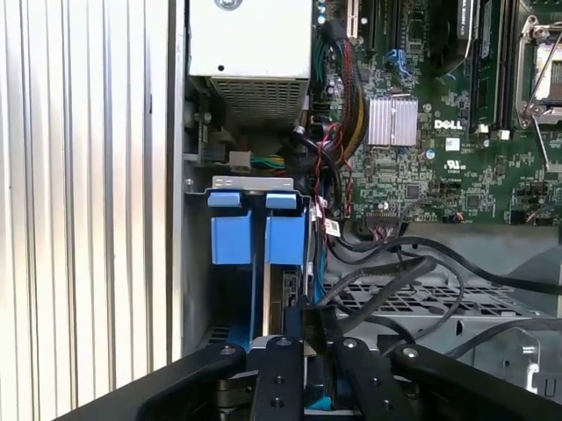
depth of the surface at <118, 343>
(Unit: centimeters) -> 34.6 centimeters
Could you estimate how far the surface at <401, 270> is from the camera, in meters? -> 0.329 meters
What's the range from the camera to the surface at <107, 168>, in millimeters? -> 338 millimeters
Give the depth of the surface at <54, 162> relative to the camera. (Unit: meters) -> 0.333 meters
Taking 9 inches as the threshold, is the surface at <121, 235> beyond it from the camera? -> yes
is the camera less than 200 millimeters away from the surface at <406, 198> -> no
